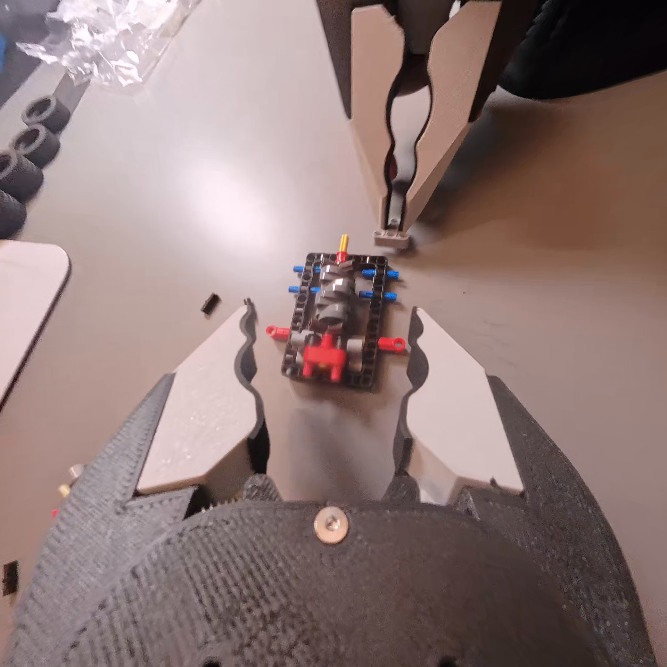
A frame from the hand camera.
In this picture, how far from the camera is the spot at x=160, y=475 (m)? Leave out the unit.
Answer: 0.06
In this picture, how far from the camera is the pale board seen at x=25, y=306 (m)? Leave out the unit.
Answer: 0.23
In this picture, how far from the camera is the spot at x=261, y=496 (m)? Leave out the unit.
Answer: 0.06
In this picture, how far from the camera is the spot at x=436, y=130 (m)? Leave out the unit.
Answer: 0.14
